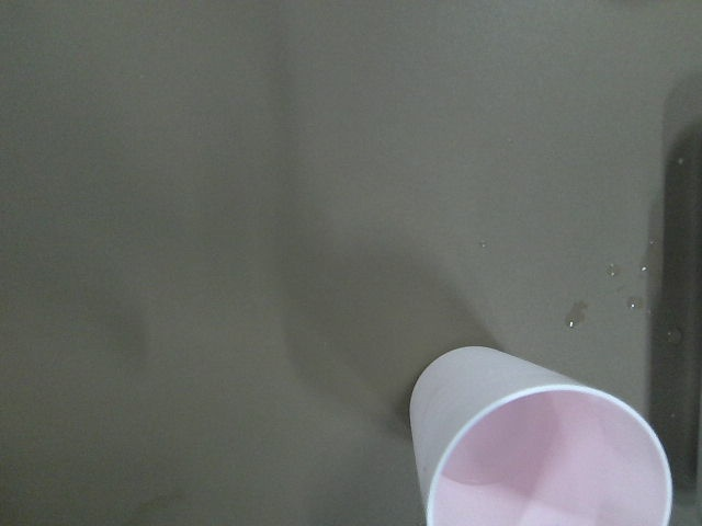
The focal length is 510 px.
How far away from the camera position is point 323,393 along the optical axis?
22.9 centimetres

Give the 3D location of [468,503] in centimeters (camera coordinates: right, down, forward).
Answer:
(5.0, 10.2, 21.9)

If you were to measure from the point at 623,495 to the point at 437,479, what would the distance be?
8.4 centimetres

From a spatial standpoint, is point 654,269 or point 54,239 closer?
point 54,239

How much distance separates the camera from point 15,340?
0.707 ft

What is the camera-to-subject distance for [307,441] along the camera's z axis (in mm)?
231

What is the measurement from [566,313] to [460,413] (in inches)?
3.82

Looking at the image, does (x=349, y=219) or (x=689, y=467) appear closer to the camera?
(x=349, y=219)

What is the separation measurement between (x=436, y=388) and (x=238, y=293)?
0.092 m

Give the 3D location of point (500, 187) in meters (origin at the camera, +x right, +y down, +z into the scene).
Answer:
(0.066, -0.035, 0.227)

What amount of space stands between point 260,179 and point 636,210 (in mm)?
170

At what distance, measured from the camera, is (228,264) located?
0.722ft

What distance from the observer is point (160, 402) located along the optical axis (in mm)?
223

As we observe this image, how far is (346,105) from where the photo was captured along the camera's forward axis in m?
0.218

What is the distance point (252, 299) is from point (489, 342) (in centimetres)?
10.9

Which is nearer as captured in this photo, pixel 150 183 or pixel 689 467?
pixel 150 183

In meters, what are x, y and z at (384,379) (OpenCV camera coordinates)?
(0.015, 0.051, 0.231)

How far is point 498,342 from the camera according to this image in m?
0.234

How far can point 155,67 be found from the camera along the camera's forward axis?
0.210 metres

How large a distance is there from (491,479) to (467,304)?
0.264 feet

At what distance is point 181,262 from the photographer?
21.8cm
